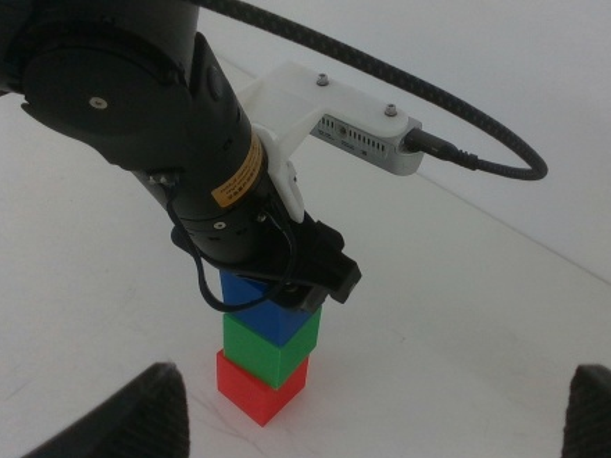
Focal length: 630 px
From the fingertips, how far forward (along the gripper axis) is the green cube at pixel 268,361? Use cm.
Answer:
27.7
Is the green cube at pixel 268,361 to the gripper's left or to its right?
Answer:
left
